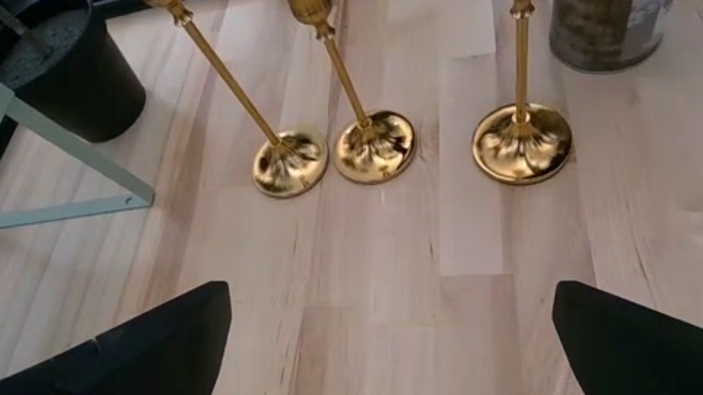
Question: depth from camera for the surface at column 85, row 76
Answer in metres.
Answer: 0.414 meters

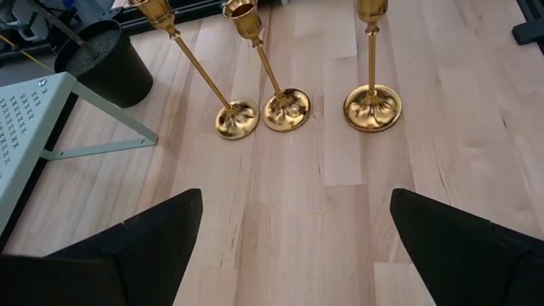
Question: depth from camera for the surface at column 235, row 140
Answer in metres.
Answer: 0.374 meters

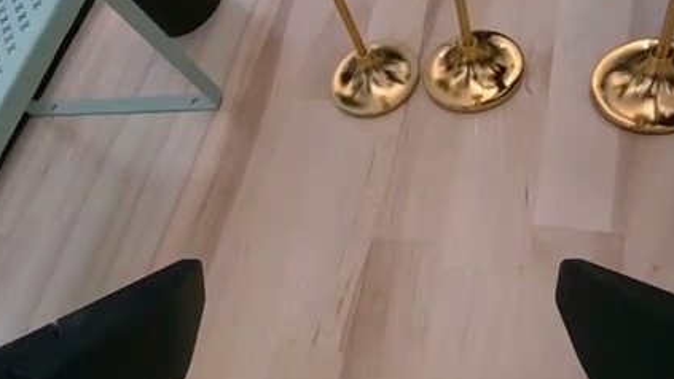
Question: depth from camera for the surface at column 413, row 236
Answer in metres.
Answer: 0.315 meters

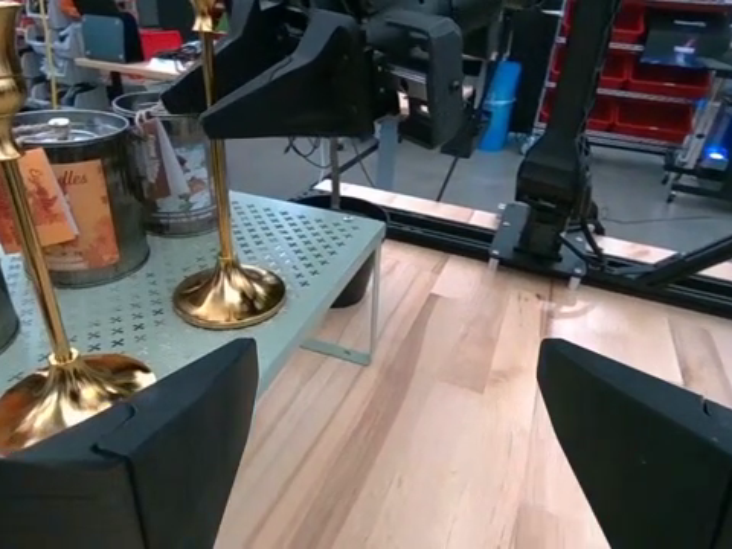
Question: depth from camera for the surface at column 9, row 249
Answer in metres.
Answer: 0.263 meters

